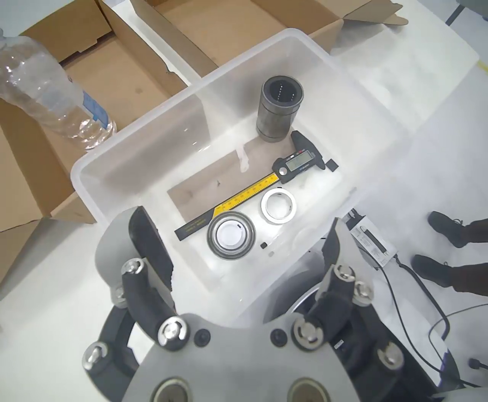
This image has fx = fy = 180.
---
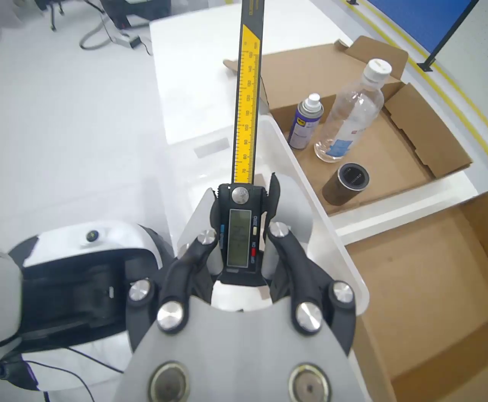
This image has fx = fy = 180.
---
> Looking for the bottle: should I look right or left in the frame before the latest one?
Left
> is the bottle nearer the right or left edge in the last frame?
Right
